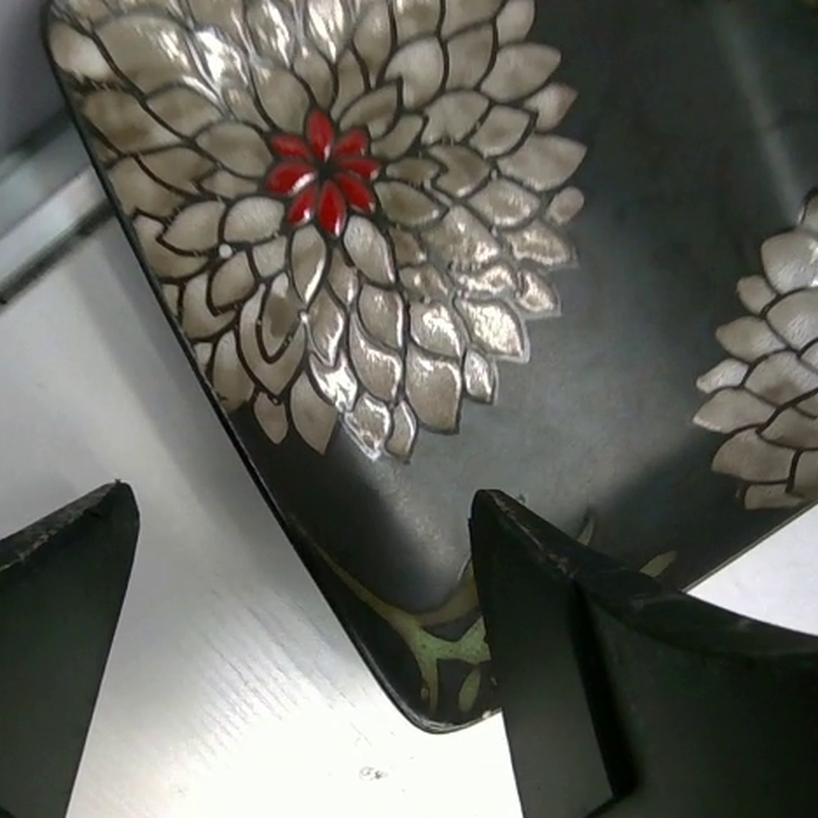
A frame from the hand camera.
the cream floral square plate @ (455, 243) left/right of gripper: right
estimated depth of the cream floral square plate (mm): 176
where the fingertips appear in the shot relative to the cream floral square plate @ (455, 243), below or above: below
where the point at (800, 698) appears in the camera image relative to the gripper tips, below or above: below
